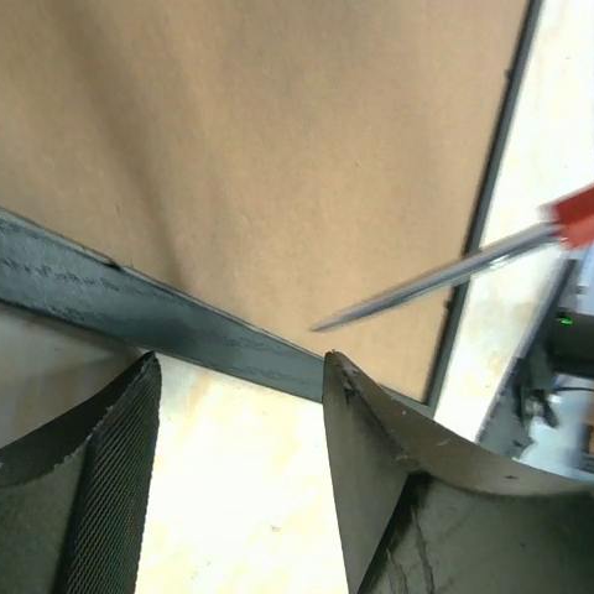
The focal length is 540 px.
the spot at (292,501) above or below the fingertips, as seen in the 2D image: Below.
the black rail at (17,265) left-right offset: Left: 4.9 centimetres.
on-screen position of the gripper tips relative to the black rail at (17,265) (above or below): Below.
